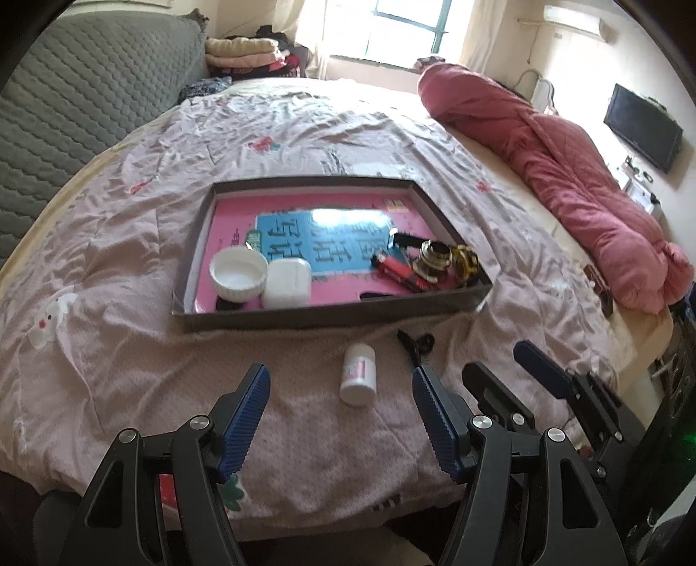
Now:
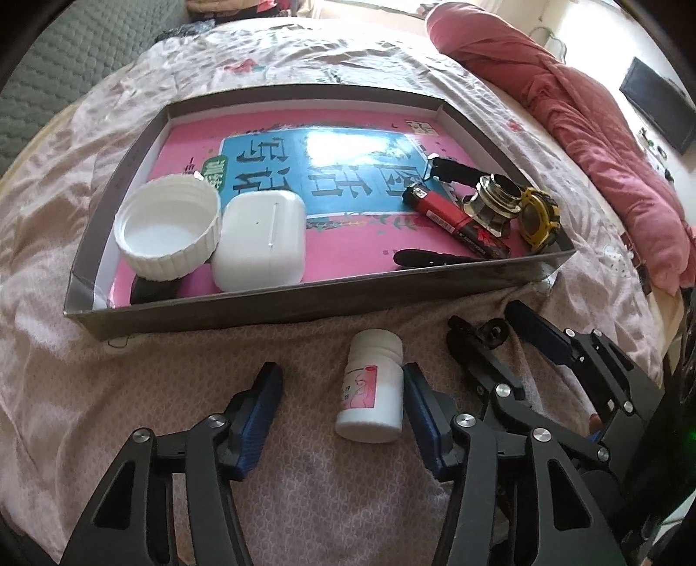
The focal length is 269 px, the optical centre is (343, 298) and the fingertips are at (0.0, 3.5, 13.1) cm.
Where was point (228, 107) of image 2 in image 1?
[257, 190]
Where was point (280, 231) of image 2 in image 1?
[298, 283]
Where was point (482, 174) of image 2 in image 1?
[424, 242]
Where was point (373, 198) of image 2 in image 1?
[352, 262]
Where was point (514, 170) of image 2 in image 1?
[455, 234]
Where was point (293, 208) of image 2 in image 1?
[305, 270]
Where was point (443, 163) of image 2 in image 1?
[400, 237]
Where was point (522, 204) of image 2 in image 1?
[453, 258]
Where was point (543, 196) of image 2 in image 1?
[467, 251]
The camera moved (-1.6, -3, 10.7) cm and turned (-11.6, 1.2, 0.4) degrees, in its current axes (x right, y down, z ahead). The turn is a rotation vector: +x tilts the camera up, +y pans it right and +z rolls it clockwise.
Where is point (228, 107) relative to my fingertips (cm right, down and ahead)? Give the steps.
Same point in image 1: (257, 190)
Lens distortion: too large to triangulate
Depth ≈ 19.6 cm
Right of the camera ≈ -11.3 cm
Down from the camera ≈ -18.6 cm
From the fingertips = (right, down, depth) - fingertips = (-11.3, -18.6, 19.6) - (0.0, 3.5, 13.1) = (-11.3, -22.1, 6.5) cm
Between the fingers? no
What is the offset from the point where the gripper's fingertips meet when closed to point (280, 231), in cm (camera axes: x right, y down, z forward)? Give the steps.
Same point in image 1: (298, 283)
Lens distortion: too large to triangulate
Depth ≈ 11.6 cm
Right of the camera ≈ -2.9 cm
Down from the camera ≈ -3.0 cm
From the fingertips = (right, down, depth) - fingertips = (-2.9, -3.0, 11.6) - (0.0, 3.5, 13.1) = (-2.9, -6.5, -1.5) cm
Between the fingers? no
